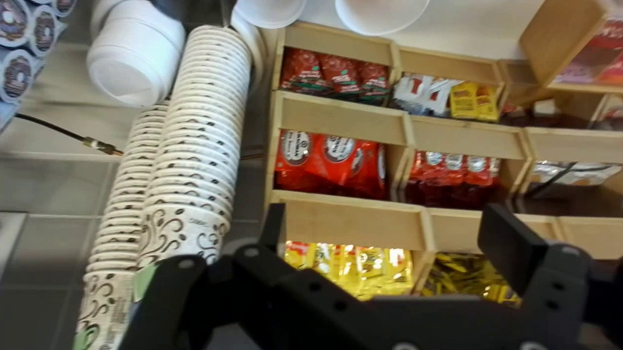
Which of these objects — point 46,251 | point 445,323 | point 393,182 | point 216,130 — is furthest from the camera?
point 46,251

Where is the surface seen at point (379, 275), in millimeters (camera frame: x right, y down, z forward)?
(70, 104, 374)

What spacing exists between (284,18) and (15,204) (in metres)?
0.499

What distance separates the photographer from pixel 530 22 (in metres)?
0.485

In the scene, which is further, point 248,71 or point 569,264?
point 248,71

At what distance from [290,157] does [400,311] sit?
344mm

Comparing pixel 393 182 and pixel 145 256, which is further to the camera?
pixel 393 182

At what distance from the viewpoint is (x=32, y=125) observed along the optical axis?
24.51 inches

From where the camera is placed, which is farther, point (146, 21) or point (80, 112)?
point (80, 112)

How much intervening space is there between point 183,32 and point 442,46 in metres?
0.358

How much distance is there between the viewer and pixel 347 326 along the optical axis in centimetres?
7.6

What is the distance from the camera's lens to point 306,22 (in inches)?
19.20

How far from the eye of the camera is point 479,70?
524 mm

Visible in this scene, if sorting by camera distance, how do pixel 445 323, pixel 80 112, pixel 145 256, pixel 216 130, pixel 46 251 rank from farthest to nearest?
pixel 80 112
pixel 46 251
pixel 216 130
pixel 145 256
pixel 445 323

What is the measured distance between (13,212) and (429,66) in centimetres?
65.7

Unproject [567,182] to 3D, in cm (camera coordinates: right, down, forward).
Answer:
(37.7, 1.1, 53.0)

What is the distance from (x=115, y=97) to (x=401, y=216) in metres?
0.368

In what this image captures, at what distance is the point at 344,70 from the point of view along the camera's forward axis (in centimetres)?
47.4

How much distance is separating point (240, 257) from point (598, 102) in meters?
0.656

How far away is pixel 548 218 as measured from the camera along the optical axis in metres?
0.410

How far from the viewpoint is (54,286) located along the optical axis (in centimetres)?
50.8

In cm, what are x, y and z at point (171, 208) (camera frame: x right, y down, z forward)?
(-13.2, 3.1, 34.1)

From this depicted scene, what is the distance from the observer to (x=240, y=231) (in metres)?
0.559
